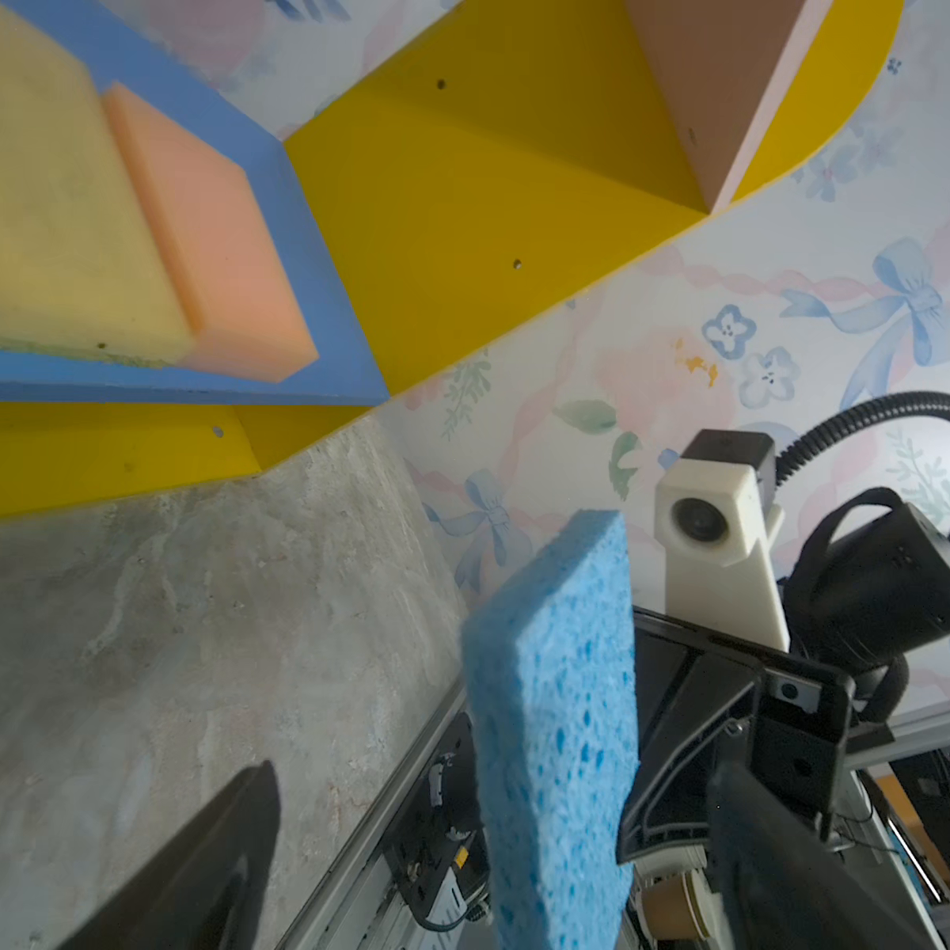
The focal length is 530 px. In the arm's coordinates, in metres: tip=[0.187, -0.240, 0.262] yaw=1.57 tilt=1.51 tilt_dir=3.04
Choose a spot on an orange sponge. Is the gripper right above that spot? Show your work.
Orange sponge: pixel (211, 232)
Where the gripper would land: (487, 795)
Error right in the picture ~ -0.106 m
Error up in the picture ~ 0.197 m
Picture right, in the arm's axes = (cos(yaw), sin(yaw)) = (cos(1.57), sin(1.57)) = (0.001, 1.000)
Picture up, in the arm's axes = (-sin(yaw), cos(yaw)) = (-1.000, 0.001)
Move = error right * picture right + error up * picture up = -0.106 * (0.001, 1.000) + 0.197 * (-1.000, 0.001) = (-0.197, -0.106) m
Target = tip + move = (0.187, -0.240) + (-0.197, -0.106) = (-0.010, -0.346) m
Distance to move = sqrt((-0.197)**2 + (-0.106)**2) = 0.224 m
Lined up (within 0.02 m)? 0.224 >= 0.02, so no
